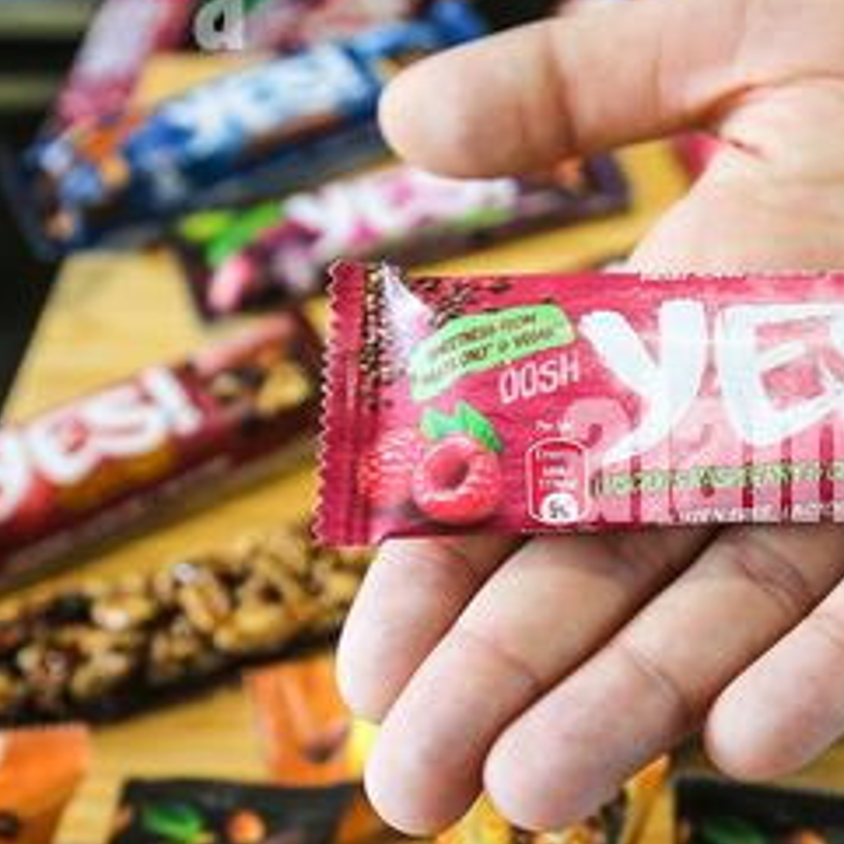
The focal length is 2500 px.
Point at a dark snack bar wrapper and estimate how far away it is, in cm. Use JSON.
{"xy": [775, 397], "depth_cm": 42.2}
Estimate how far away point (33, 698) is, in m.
0.497
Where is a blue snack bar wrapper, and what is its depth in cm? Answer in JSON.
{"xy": [229, 134], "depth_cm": 60.5}
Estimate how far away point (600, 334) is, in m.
0.426
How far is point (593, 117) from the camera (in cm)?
46.7
